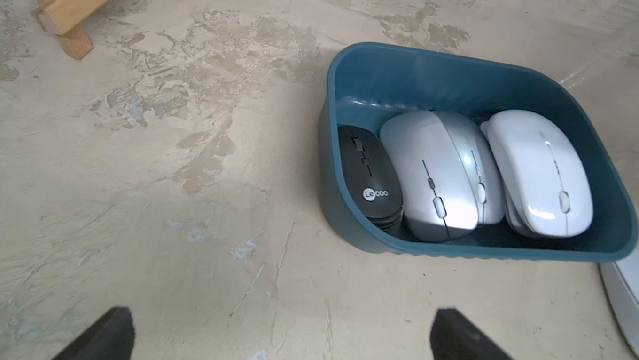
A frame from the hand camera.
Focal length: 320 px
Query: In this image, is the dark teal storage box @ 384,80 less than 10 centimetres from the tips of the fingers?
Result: No.
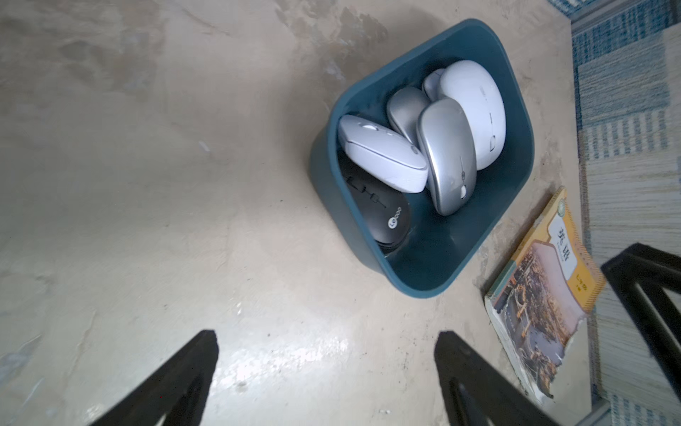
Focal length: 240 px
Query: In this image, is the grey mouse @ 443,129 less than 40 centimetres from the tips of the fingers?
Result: Yes.
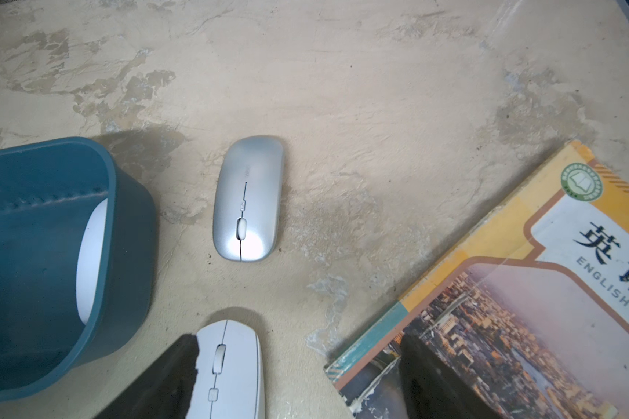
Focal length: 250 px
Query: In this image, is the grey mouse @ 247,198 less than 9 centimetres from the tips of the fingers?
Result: No.
